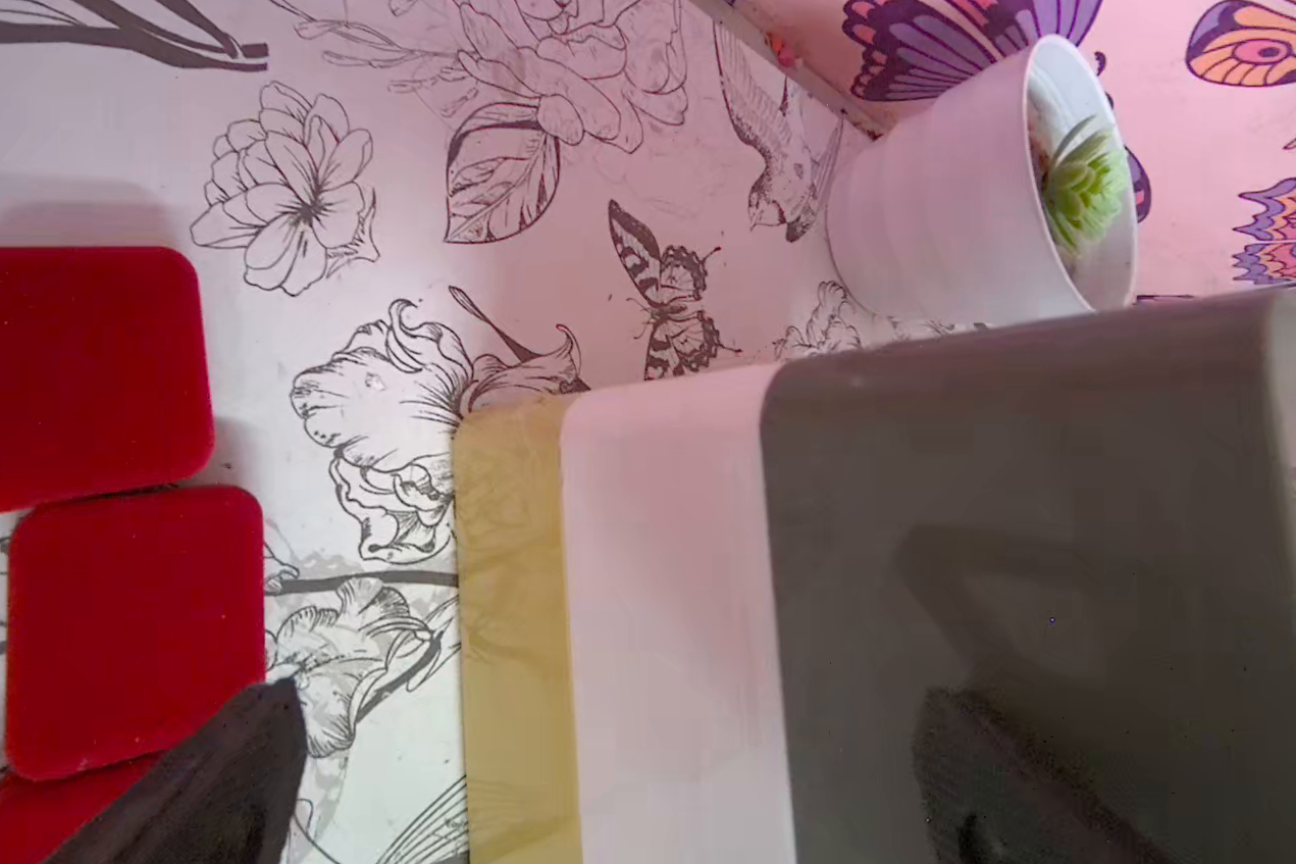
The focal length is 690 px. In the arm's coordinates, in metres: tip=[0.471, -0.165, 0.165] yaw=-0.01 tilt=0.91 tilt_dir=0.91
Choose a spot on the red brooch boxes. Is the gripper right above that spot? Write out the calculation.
Red brooch boxes: pixel (71, 373)
Spot straight below the gripper: (317, 603)
Gap right in the image ≈ -0.067 m
Gap up in the image ≈ 0.057 m
Image right, in the arm's axes = (cos(yaw), sin(yaw)) = (cos(-0.01), sin(-0.01)) = (1.000, -0.010)
Image up, in the arm's axes = (-sin(yaw), cos(yaw)) = (0.010, 1.000)
Move = gap right · image right + gap up · image up = -0.067 · (1.000, -0.010) + 0.057 · (0.010, 1.000) = (-0.066, 0.058) m
Goal = tip + move = (0.471, -0.165) + (-0.066, 0.058) = (0.405, -0.107) m
Length of the move = √((-0.066)² + 0.058²) = 0.088 m
Lined up (within 0.02 m)? 0.088 ≥ 0.02, so no
